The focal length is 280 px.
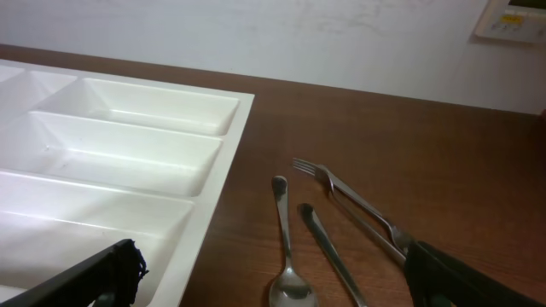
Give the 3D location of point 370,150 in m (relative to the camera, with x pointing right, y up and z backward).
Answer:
(0.154, 0.003, -0.424)

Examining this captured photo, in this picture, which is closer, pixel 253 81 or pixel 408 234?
pixel 408 234

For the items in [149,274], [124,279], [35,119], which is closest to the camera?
[124,279]

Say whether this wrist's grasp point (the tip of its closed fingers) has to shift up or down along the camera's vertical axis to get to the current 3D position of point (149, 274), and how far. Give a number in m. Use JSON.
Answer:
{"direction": "down", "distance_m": 0.073}

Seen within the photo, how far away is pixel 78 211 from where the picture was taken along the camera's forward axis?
268 mm

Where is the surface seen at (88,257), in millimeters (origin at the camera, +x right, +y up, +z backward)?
(-164, -94, -247)

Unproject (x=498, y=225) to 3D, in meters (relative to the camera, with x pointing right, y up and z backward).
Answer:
(0.274, -0.088, -0.329)

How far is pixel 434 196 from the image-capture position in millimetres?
358

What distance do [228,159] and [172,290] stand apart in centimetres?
14.3

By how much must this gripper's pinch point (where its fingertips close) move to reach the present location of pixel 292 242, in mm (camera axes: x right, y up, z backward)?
(22, -57, -186)

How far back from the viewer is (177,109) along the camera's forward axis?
0.42m

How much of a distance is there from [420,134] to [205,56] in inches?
17.85

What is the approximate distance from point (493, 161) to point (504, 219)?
0.14 meters

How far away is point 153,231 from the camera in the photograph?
0.27 meters

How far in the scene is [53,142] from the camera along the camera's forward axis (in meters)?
0.35

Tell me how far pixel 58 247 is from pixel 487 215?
472 mm

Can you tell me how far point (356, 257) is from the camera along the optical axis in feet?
0.90

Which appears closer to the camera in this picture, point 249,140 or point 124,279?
point 124,279

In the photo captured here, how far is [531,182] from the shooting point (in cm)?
40.1

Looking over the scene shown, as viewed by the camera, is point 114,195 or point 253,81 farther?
point 253,81

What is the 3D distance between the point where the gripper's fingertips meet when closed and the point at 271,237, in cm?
19.7

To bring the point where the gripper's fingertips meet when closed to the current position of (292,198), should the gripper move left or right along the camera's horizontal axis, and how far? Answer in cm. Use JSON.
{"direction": "right", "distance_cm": 2.6}

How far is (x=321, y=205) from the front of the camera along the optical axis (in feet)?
1.07

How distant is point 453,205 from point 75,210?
430 millimetres

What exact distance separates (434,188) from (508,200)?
97 mm

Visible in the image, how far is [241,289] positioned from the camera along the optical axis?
23.8 centimetres

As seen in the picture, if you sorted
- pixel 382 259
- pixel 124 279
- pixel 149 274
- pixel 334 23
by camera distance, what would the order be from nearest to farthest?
1. pixel 124 279
2. pixel 149 274
3. pixel 382 259
4. pixel 334 23
